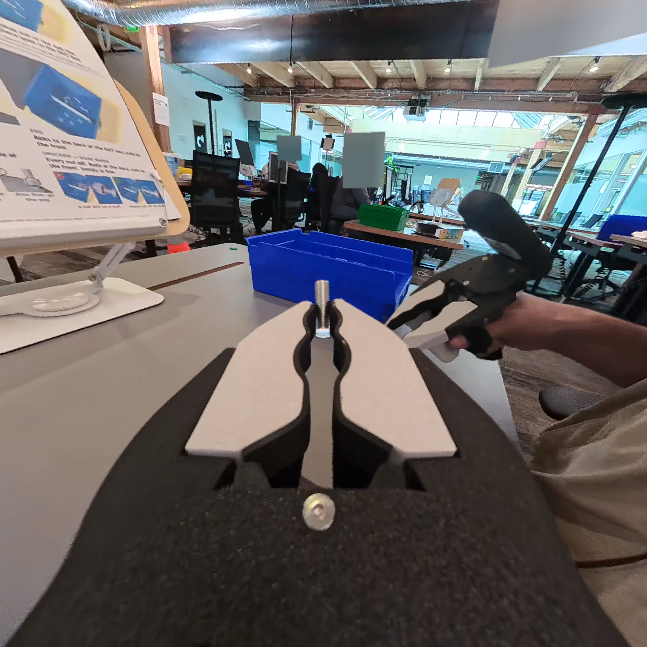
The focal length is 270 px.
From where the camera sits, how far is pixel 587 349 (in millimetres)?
303

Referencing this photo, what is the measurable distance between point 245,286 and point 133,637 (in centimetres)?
56.1

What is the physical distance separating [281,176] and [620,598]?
3614mm

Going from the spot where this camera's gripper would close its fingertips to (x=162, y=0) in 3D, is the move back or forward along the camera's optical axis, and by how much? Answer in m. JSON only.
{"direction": "forward", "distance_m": 3.494}

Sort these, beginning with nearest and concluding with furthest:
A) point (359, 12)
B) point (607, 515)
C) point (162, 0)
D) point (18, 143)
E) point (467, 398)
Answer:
point (467, 398) → point (607, 515) → point (18, 143) → point (359, 12) → point (162, 0)

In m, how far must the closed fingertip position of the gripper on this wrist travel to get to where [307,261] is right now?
0.335

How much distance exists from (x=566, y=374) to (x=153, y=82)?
684.6 cm

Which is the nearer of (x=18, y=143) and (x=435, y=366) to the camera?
(x=435, y=366)

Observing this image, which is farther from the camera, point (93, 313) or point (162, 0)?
point (162, 0)

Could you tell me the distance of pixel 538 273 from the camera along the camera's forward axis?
27.9 cm

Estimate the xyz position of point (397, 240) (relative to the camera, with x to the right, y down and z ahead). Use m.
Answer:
(0.504, -0.568, 1.857)

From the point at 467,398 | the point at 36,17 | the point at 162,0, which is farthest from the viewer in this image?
the point at 162,0

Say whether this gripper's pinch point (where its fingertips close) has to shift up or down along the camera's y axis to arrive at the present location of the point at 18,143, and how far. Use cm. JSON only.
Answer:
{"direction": "up", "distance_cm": 18.0}

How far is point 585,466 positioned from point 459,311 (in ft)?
0.633

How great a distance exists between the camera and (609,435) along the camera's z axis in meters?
0.266

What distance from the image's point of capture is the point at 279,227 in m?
3.488

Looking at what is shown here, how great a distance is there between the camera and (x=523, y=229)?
25.1cm

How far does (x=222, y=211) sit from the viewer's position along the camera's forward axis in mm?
2829

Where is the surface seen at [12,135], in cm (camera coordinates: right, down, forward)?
(-32.5, -19.6, 28.3)

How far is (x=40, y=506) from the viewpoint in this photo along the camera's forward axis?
7.05 inches

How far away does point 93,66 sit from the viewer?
0.375 metres

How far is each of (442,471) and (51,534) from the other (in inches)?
9.51

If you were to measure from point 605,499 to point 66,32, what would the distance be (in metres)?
0.797

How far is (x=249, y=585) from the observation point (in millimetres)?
41

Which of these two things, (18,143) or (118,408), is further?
(18,143)

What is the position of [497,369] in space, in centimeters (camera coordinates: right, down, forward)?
(25.1, 6.7, 39.3)

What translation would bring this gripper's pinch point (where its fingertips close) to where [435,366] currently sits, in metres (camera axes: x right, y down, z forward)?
(0.037, 0.023, -0.056)
